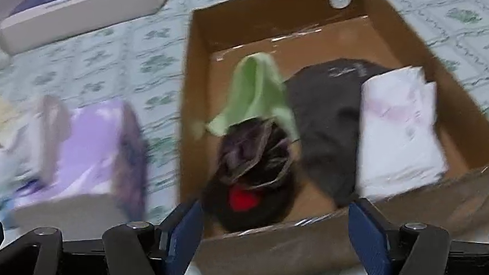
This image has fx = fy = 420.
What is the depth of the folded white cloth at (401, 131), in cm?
30.7
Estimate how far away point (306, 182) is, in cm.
34.1
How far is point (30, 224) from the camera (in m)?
0.290
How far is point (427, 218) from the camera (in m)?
0.252
